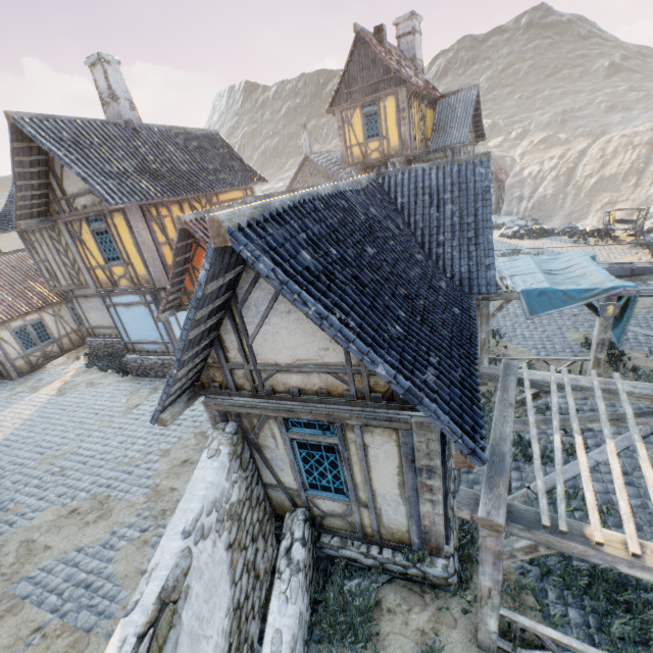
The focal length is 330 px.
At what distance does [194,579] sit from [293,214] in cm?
486

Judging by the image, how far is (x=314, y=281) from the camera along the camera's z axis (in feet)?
12.6

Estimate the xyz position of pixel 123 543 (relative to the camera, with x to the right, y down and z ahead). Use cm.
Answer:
(-460, 492, 741)

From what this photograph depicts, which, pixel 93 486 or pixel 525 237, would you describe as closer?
pixel 93 486

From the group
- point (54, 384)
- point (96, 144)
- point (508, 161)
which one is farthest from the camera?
point (508, 161)

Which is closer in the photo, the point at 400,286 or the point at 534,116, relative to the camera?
the point at 400,286

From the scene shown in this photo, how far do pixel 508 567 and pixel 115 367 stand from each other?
55.5 ft

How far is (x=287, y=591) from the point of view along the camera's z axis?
5070 mm

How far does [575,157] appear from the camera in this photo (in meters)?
58.4

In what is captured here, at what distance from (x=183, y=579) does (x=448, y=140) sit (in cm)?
2330

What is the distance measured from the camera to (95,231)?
40.1 ft

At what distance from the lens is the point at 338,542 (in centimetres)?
618

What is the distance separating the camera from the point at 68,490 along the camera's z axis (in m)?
9.22

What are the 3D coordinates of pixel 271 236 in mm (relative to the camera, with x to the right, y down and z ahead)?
(-652, -1078, 3898)

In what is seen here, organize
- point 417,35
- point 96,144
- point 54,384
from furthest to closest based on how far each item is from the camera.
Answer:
point 417,35, point 54,384, point 96,144

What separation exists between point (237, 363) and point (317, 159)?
29324 mm

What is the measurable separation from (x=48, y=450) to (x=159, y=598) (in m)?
10.9

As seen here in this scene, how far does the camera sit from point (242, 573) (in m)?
5.17

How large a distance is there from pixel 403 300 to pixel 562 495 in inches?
127

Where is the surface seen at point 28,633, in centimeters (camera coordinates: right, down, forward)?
(-556, 572, 609)

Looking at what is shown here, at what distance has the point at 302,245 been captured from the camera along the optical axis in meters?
4.23

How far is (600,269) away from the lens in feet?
28.4

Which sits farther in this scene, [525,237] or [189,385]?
[525,237]
